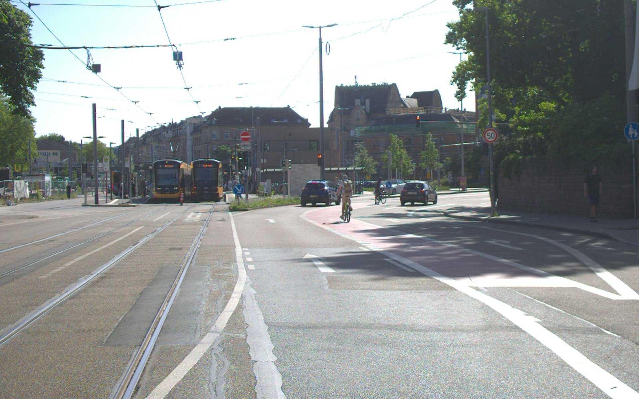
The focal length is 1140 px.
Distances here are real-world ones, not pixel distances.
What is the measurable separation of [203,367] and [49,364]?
134cm

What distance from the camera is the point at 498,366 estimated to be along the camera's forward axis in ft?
31.5

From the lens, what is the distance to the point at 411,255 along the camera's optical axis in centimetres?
2286

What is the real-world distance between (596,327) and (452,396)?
4647 millimetres

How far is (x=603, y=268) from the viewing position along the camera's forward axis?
65.0 ft

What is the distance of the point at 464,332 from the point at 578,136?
3275cm

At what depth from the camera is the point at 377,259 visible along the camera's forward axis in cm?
2163

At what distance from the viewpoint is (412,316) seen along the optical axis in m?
13.0

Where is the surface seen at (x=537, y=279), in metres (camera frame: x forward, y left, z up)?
(17.82, -3.44, -1.30)

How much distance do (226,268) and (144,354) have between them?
9742 millimetres

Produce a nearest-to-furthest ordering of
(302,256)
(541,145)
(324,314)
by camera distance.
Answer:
(324,314), (302,256), (541,145)

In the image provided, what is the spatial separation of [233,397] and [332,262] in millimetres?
12700

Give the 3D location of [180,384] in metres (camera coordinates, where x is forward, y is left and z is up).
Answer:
(8.55, 1.03, -1.41)

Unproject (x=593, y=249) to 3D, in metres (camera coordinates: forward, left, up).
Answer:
(24.36, -5.91, -1.15)

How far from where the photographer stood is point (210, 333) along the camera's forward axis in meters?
11.2

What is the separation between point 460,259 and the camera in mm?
21606

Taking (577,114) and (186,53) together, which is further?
(577,114)

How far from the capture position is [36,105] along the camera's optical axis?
48218 millimetres

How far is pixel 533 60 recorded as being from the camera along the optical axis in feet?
166

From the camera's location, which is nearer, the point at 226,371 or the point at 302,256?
the point at 226,371

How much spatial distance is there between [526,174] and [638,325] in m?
39.7

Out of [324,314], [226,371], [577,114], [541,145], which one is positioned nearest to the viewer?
[226,371]
